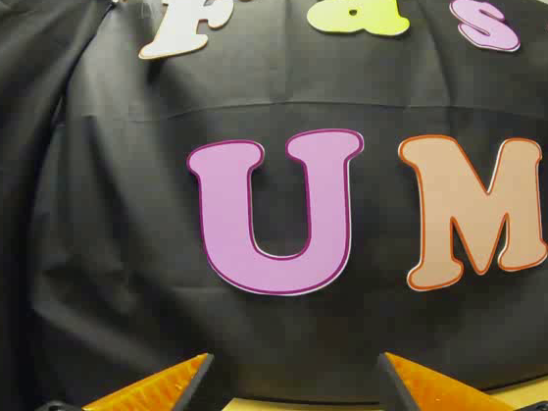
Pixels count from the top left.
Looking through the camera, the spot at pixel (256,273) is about 536 mm away.
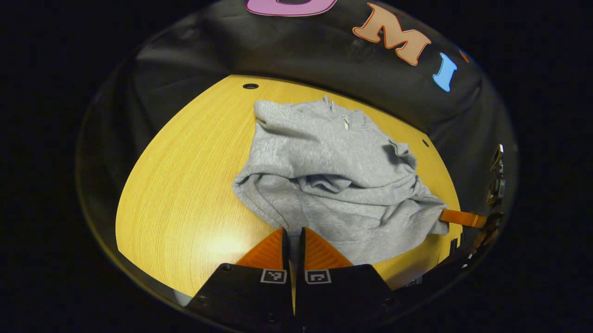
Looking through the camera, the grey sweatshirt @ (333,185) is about 210 mm away.
